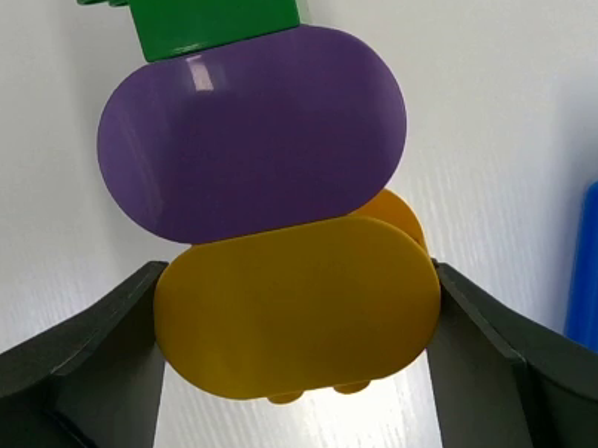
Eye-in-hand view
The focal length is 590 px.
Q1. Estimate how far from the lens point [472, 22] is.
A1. 10 inches

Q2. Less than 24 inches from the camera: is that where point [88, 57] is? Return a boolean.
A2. True

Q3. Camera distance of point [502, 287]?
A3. 11 inches

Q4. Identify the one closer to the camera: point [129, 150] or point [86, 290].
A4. Point [129, 150]

